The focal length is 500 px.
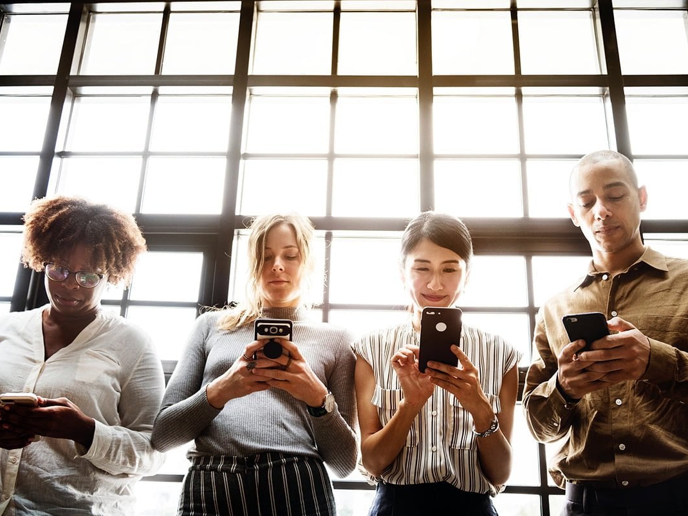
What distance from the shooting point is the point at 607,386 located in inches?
53.7

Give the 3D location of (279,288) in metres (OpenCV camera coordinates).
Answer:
(-0.23, 0.11, 1.82)

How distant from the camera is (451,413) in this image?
1531 millimetres

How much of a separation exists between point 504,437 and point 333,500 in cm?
56

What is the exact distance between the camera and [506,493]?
82.8 inches

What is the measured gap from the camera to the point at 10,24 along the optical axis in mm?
3036

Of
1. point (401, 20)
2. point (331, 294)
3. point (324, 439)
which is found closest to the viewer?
point (324, 439)

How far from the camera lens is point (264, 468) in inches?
58.3

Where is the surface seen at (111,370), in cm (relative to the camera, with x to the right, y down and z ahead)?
(-82, 40, 180)

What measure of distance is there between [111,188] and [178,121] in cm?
50

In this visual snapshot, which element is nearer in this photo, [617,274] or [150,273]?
[617,274]

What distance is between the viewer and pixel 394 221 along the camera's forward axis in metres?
2.40

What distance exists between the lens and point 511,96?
8.72 feet

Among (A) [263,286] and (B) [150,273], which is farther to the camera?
(B) [150,273]

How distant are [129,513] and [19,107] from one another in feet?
7.59

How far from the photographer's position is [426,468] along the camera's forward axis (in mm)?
1422

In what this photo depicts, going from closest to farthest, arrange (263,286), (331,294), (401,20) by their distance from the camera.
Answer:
(263,286)
(331,294)
(401,20)

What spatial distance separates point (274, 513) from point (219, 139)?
191cm

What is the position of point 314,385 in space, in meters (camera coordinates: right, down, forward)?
(-0.09, 0.37, 1.48)

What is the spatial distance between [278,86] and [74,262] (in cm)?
137

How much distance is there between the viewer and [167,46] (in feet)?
9.48

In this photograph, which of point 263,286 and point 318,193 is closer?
point 263,286

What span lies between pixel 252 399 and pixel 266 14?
2.27 meters
